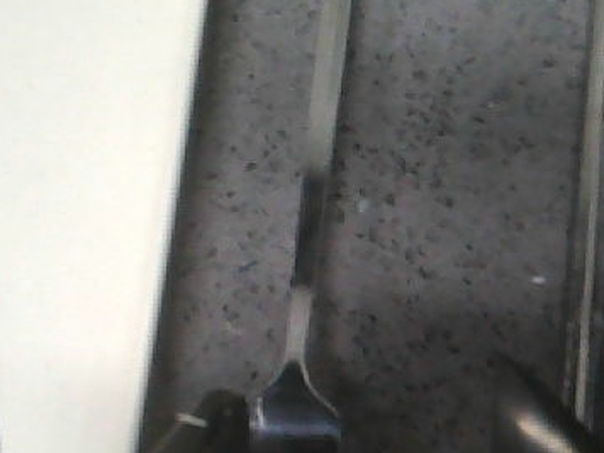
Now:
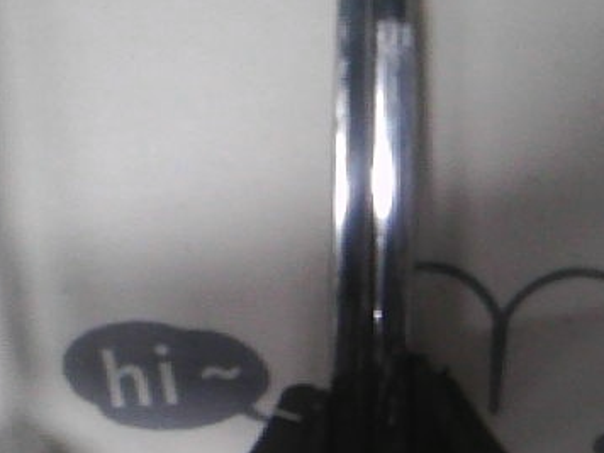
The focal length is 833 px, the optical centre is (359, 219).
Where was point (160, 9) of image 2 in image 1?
out of view
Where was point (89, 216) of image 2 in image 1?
out of view
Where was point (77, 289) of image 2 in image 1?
out of view
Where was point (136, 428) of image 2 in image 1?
out of view
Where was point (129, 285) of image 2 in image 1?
out of view
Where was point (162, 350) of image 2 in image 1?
out of view
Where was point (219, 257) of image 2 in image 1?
out of view
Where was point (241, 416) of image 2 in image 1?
out of view
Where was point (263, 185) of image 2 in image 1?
out of view
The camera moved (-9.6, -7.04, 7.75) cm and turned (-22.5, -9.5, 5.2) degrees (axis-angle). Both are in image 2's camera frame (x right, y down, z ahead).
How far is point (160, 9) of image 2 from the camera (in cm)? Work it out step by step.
In image 1: out of view, so can't triangulate
Estimated depth ≈ 11.3 cm
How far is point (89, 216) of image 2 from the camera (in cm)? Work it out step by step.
In image 1: out of view, so can't triangulate
Estimated depth ≈ 12.3 cm
